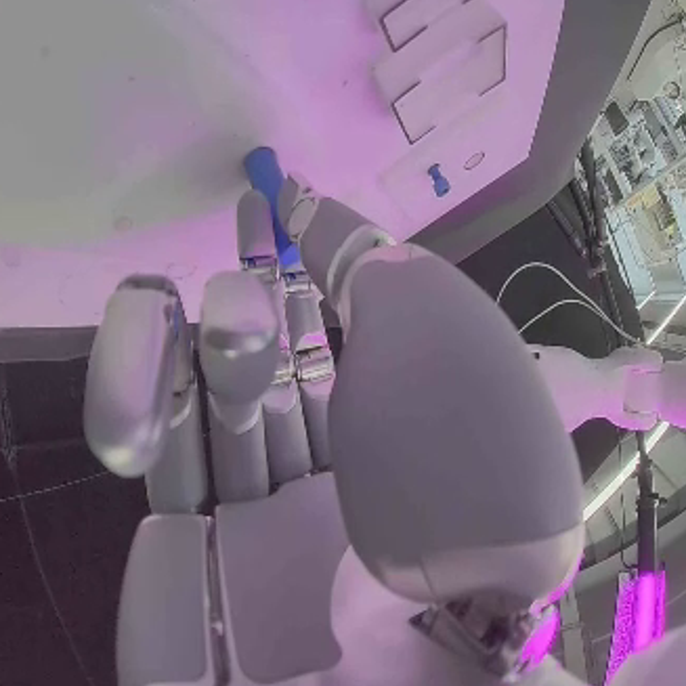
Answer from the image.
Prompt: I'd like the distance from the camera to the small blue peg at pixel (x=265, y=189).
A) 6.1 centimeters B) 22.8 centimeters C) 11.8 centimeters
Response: C

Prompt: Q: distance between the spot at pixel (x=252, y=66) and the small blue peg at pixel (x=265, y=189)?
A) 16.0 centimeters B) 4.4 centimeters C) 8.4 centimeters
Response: B

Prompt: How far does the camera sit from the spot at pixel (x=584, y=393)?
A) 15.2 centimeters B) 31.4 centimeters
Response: B

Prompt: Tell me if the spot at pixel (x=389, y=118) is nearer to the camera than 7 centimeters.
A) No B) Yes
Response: A

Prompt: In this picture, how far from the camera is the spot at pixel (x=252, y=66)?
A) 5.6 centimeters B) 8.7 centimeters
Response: B

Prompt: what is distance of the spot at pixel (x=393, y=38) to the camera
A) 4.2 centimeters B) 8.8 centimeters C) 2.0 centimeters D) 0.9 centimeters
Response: B

